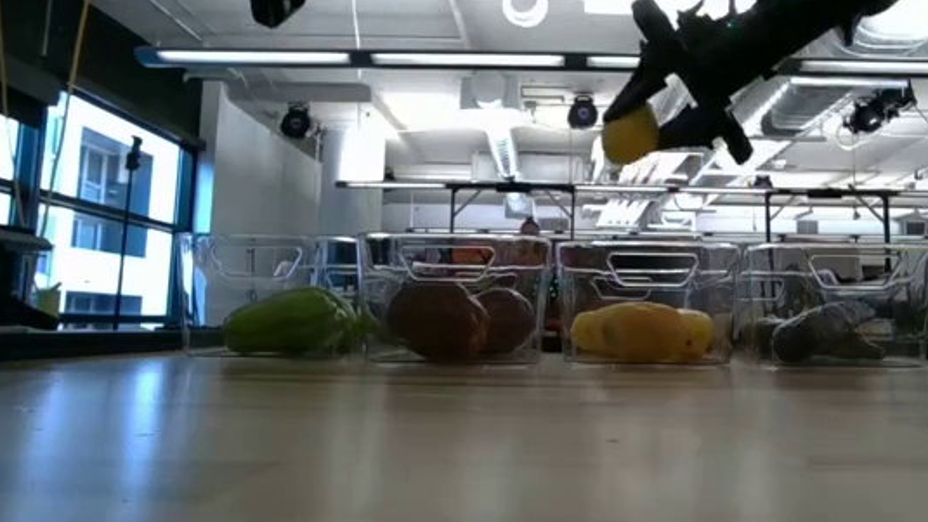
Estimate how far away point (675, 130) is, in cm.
54.6
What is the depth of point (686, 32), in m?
0.534
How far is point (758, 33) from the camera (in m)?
0.469
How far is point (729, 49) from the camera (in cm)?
47.9
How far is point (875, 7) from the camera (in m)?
0.476
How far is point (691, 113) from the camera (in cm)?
54.9
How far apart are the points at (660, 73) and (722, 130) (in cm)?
10.0
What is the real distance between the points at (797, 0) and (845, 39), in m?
0.053
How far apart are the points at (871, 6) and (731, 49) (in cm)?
12.1
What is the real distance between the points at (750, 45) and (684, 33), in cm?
8.6
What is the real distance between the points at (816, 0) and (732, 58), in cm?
7.3
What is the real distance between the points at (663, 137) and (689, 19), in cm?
10.8
